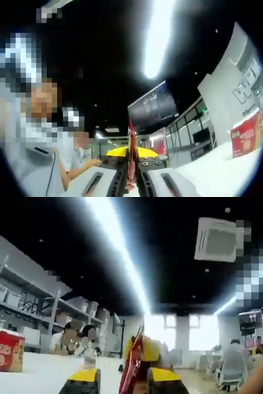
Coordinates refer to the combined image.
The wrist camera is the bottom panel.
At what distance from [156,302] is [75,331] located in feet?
11.62

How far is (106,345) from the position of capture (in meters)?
4.45

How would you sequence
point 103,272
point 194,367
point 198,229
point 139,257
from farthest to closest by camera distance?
1. point 194,367
2. point 103,272
3. point 139,257
4. point 198,229

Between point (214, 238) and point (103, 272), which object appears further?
point (103, 272)

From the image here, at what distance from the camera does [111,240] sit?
7.189 ft

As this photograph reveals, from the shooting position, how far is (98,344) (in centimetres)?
422.7

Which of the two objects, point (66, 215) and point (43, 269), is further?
point (43, 269)

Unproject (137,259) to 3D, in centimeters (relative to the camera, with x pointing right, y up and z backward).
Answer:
(13.4, 79.2, -260.9)

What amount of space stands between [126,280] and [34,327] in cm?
271.0

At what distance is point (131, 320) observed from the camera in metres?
5.26

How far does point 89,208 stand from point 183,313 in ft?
16.18

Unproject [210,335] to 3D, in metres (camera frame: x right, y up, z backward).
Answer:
(3.297, -1.538, -4.212)

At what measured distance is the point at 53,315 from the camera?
2207 mm

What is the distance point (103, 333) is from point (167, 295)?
107.89 inches

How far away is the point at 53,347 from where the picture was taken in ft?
4.05

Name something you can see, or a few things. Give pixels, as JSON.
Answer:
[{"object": "red coffee box", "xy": [0, 347]}]

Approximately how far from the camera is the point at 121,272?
122.22 inches

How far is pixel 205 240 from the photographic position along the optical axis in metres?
1.67
